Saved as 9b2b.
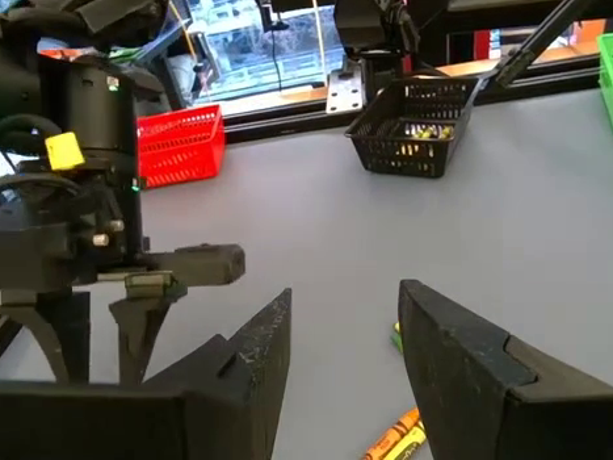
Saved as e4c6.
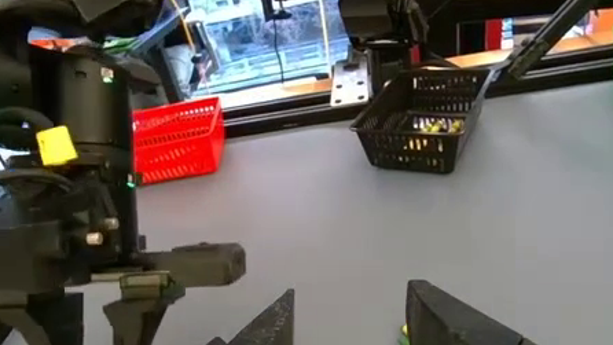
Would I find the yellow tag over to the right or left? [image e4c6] Left.
